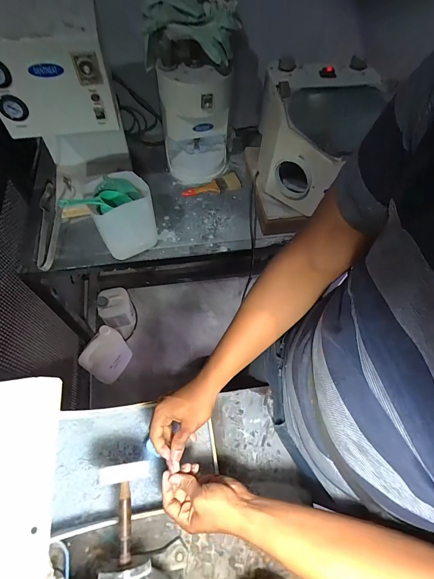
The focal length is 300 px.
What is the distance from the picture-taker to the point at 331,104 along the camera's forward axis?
28.06 inches

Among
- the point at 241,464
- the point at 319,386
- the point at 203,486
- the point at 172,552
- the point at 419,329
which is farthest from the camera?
the point at 241,464

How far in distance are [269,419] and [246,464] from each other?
3.88 inches

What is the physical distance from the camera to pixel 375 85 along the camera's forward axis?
0.717m

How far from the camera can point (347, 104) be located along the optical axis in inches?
28.23

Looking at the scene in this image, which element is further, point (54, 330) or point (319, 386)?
point (54, 330)

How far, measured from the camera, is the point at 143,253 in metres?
0.836

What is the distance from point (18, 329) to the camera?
89.3 cm

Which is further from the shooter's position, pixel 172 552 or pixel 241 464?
pixel 241 464

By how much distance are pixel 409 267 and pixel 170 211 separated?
2.536 feet

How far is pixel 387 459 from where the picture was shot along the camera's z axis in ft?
1.002

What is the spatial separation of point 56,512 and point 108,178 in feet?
2.323

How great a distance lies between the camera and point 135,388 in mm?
1306

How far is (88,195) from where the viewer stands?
736 millimetres

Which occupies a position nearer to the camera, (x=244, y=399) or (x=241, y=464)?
(x=241, y=464)

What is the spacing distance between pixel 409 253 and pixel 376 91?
693mm

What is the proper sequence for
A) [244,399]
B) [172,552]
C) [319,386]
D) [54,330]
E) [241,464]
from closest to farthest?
[319,386], [172,552], [241,464], [244,399], [54,330]

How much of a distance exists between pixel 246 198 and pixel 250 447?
2.360 ft

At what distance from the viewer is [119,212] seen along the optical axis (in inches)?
28.71

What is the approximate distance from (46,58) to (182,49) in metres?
0.341

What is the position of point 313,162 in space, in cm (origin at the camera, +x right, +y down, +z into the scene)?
(22.8, -30.2, 70.0)

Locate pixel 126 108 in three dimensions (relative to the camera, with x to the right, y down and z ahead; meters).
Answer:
(-0.304, -0.605, 0.989)

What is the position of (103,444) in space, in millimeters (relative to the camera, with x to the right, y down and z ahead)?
(-225, 309, 588)
